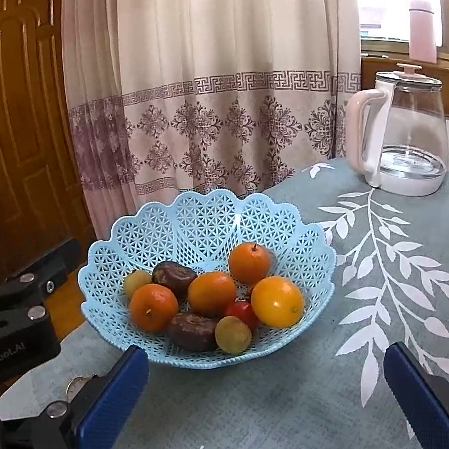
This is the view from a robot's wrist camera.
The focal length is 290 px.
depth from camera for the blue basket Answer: 31.7 cm.
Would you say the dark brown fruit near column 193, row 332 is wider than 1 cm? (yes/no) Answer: Yes.
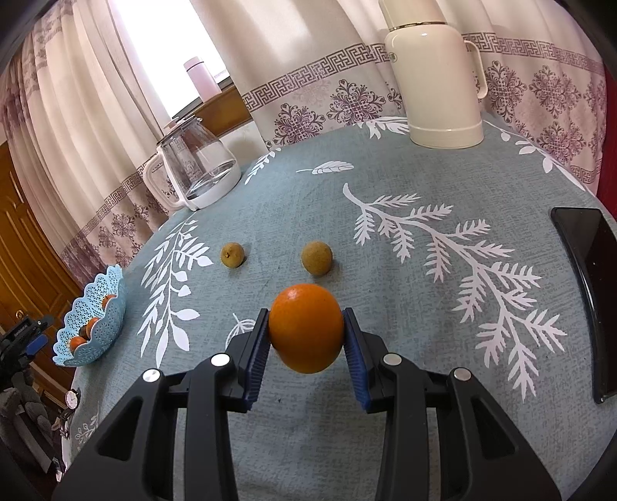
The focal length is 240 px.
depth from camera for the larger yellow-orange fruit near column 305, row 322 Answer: 9.7 cm.
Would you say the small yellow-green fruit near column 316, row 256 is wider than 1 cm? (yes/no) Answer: Yes.
